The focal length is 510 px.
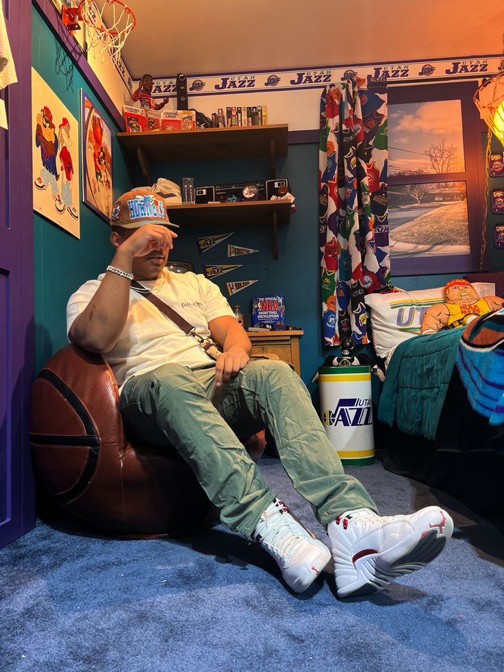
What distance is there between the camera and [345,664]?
32.1 inches

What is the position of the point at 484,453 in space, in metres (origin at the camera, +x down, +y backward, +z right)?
(0.35, -1.56, 0.70)

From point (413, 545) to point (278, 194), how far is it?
2.63 metres

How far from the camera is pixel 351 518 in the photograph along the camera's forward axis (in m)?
1.05

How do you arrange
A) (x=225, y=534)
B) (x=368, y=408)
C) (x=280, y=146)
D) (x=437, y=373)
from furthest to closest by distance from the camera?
(x=280, y=146) > (x=368, y=408) > (x=437, y=373) > (x=225, y=534)

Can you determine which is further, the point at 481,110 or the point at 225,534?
the point at 481,110

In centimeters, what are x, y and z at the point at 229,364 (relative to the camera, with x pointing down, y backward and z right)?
(8, -138, -6)

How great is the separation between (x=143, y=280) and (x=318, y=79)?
2.57 metres

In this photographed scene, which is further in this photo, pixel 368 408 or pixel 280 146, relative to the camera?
pixel 280 146

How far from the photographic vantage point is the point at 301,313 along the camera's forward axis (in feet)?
11.6

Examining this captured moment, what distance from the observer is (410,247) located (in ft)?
11.5

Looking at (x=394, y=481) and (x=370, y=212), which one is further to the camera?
(x=370, y=212)

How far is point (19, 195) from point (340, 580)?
144cm

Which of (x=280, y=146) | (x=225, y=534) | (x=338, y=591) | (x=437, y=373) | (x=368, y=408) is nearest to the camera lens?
(x=338, y=591)

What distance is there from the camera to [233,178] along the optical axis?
354cm

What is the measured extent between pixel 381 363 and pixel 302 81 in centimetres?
201

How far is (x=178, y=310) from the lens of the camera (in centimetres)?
169

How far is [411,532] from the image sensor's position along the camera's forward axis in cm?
95

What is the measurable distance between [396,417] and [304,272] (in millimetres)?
1354

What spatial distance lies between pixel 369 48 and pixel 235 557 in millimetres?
3297

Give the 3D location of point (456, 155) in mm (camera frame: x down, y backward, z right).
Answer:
(-1225, -3504, 1391)

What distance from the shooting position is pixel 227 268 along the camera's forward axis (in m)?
3.53

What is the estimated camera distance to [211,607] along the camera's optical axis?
3.37 ft
